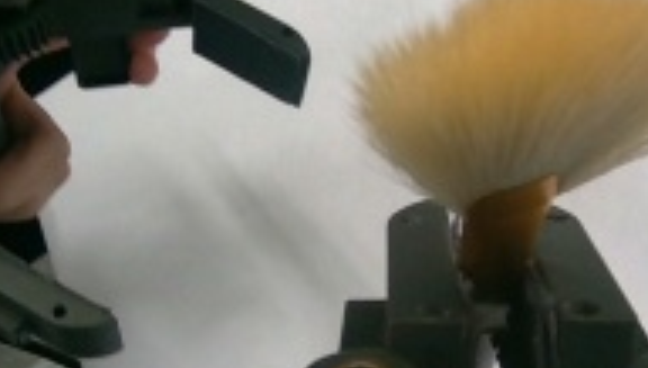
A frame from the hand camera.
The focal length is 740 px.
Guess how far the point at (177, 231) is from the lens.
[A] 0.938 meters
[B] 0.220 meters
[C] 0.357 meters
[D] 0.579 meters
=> [C]
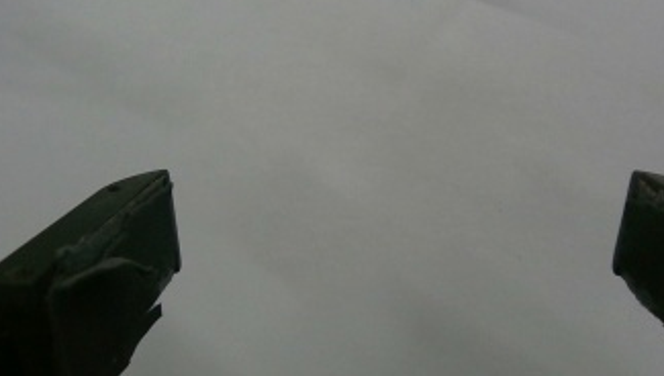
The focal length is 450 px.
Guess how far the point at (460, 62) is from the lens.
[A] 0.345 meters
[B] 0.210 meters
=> [B]
